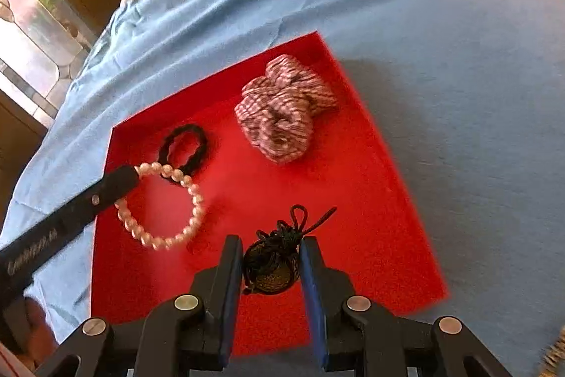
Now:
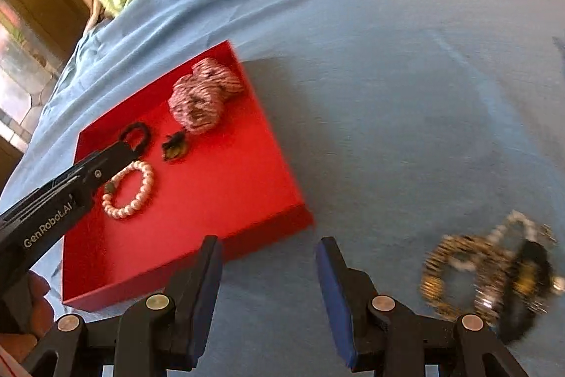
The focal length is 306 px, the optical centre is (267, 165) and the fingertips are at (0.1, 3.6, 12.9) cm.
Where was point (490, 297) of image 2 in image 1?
out of view
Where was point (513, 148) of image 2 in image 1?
out of view
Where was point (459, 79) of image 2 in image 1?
out of view
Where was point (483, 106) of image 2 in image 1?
out of view
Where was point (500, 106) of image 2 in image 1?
out of view
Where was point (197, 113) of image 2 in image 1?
[280, 136]
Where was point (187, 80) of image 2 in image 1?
[260, 84]
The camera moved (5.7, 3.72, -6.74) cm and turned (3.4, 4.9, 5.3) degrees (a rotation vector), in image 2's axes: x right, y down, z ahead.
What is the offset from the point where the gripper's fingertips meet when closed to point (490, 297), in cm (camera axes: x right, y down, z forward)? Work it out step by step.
Same point in image 1: out of view, so can't triangulate
Estimated depth ≈ 13.1 cm
Right of the camera ≈ 13.0 cm
Down from the camera ≈ 7.7 cm
Offset = (right, down, depth) − fingertips = (13.0, 7.7, 13.1) − (0.1, 3.6, 12.9) = (12.9, 4.1, 0.2) cm
Is that point where the fingertips would close? no
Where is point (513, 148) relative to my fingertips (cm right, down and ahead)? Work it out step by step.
Same point in image 1: out of view, so can't triangulate
Estimated depth ≈ 17.5 cm
Right of the camera ≈ 18.5 cm
Down from the camera ≈ -1.3 cm
Offset = (right, down, depth) − fingertips = (18.5, -1.3, 17.5) − (0.1, 3.6, 12.9) = (18.4, -4.9, 4.6) cm
Is that point where the fingertips would close? no
